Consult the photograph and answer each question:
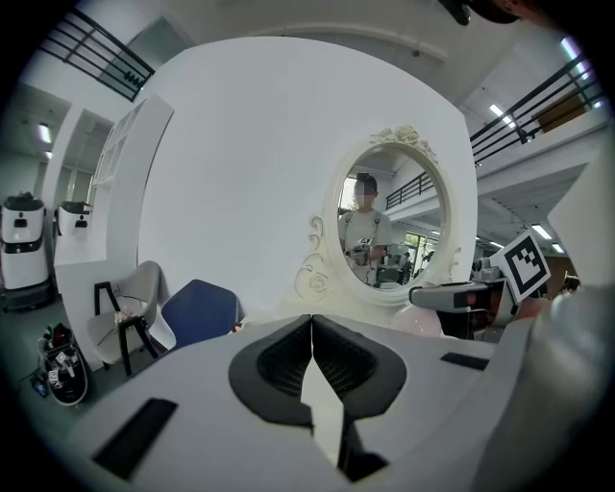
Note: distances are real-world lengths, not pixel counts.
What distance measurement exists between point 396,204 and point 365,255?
23.5 centimetres

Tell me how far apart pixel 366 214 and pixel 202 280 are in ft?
2.490

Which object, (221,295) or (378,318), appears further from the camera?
(221,295)

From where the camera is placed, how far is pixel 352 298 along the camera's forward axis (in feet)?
1.588

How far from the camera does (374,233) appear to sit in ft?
1.655

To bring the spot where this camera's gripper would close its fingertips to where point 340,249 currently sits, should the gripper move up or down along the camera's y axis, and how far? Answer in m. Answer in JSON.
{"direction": "up", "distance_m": 0.041}

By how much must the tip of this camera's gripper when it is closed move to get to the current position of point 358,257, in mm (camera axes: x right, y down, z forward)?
(169, -12, 389)

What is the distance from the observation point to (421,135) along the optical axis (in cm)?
41.0

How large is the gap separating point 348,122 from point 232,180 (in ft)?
1.735

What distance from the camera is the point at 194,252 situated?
572 mm

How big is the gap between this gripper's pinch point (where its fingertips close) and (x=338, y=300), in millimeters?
418

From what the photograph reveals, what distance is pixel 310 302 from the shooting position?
1.622 feet

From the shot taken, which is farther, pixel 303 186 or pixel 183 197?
pixel 183 197

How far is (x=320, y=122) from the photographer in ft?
1.575

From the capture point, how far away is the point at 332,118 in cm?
47.4

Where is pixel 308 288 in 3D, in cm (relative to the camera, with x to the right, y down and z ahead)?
(0.0, 15.1, 49.2)

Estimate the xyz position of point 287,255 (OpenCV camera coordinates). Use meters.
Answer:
(-0.076, 0.034, 0.515)

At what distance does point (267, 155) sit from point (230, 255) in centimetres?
43.0

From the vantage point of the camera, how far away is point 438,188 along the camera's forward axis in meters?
0.450

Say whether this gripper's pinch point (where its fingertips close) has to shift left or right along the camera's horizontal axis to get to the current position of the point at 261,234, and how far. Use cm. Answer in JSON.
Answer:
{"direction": "left", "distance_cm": 18.4}

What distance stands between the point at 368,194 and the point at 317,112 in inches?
16.15

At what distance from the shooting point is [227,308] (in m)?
0.520

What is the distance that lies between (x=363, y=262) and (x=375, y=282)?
87 millimetres

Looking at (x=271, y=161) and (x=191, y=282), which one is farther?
(x=191, y=282)

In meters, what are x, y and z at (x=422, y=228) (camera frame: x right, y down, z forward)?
(0.451, -0.069, 0.491)
